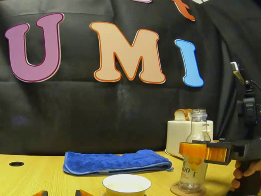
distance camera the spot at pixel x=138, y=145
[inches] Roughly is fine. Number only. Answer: 27
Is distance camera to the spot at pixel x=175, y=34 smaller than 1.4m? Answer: yep
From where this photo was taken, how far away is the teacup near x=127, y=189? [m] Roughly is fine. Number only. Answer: 0.23
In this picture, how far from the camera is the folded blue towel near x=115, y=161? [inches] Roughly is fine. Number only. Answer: 17
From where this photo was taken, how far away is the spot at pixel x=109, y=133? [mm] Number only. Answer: 646
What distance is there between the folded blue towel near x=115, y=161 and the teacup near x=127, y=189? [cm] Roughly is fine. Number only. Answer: 21
